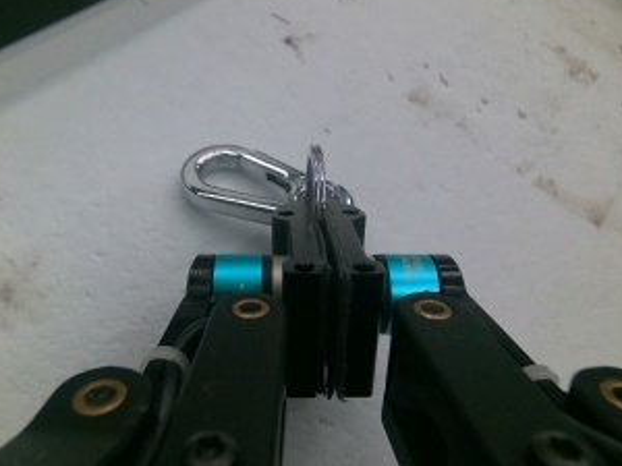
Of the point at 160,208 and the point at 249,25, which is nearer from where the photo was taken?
the point at 160,208

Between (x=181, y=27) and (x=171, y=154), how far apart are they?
6.0 centimetres

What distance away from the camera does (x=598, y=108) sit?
0.18 m

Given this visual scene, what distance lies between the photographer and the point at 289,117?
14.9 cm

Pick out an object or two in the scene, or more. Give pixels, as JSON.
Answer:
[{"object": "key ring", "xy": [239, 181]}]

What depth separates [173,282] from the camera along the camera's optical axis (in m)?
0.11

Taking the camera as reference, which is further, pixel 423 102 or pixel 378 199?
pixel 423 102

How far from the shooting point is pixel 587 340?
128 millimetres

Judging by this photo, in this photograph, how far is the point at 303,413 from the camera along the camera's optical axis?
0.339ft

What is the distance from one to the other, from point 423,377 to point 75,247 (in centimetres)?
9.2

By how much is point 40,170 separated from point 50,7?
65 mm

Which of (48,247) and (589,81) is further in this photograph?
(589,81)

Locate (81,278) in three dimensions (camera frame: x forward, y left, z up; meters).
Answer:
(0.109, 0.058, -0.011)

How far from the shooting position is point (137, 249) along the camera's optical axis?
0.12 meters

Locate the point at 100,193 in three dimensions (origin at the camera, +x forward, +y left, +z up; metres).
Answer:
(0.122, 0.059, 0.011)

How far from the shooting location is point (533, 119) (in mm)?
171

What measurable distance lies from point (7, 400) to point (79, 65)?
0.11 m

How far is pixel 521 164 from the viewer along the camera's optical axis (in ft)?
0.52
